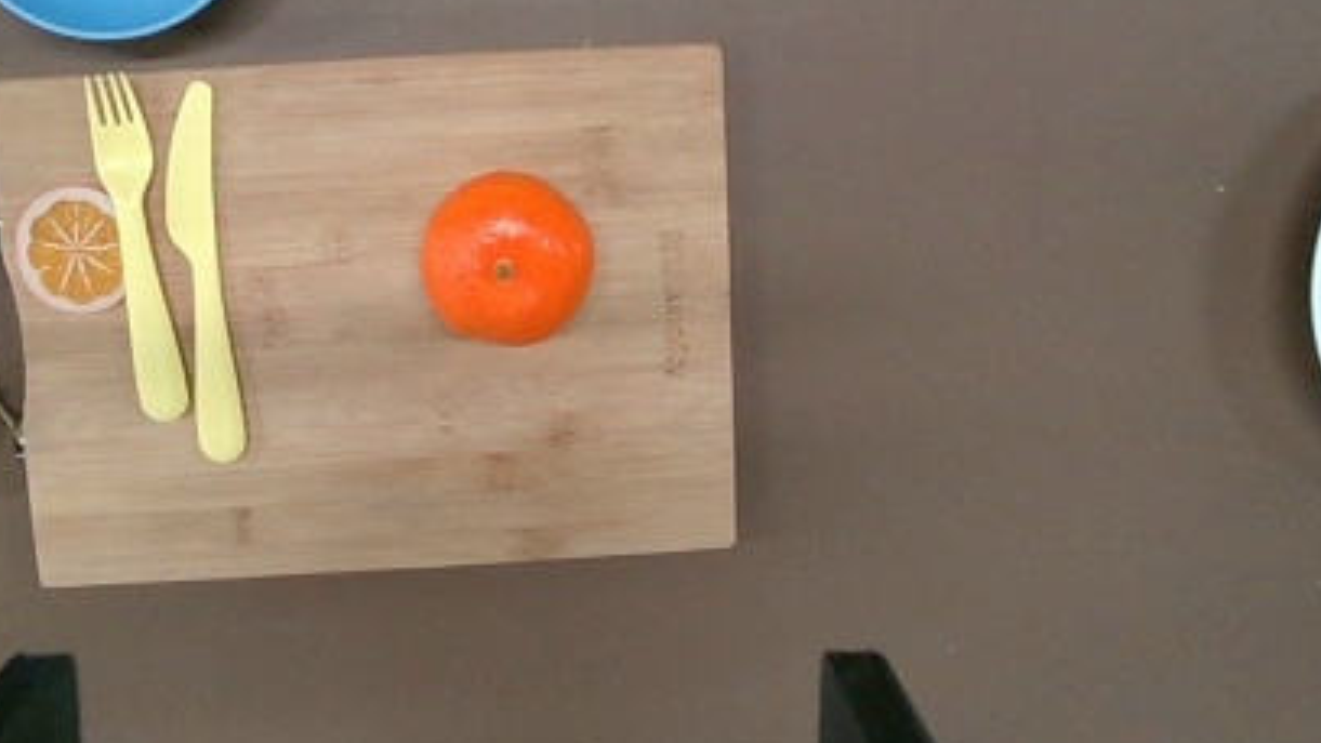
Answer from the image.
Suppose the cutting board at column 410, row 449 moved straight down the image without any sideways drift. Would it end up in the right half of the frame? Answer: no
Is the horizontal gap from the cutting board at column 410, row 449 to the right edge bigger than half the image width? Answer: yes
